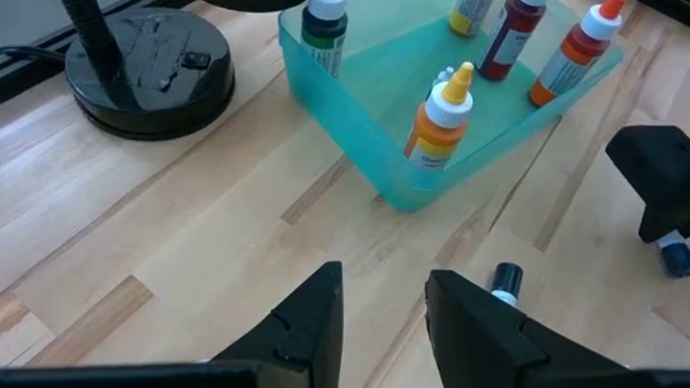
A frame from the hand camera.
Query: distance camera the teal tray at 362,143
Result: 30.8cm
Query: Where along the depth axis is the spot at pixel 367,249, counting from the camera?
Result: 30.1cm
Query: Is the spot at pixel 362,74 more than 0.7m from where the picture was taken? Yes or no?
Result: no
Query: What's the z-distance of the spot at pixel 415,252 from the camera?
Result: 30.5cm
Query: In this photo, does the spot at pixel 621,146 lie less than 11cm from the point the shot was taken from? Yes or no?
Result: no
